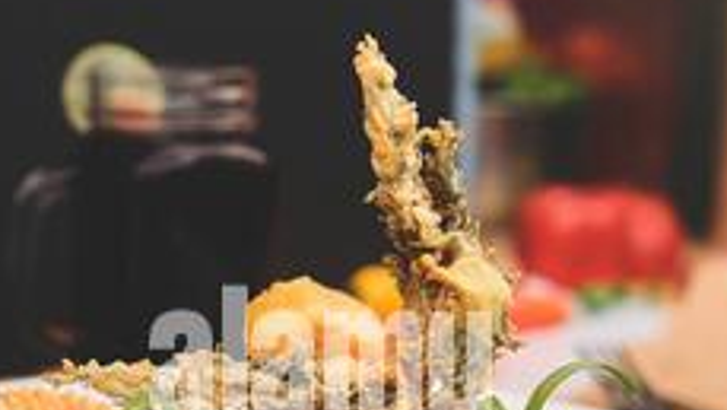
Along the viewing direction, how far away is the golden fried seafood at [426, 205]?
Roughly 60.2 cm.
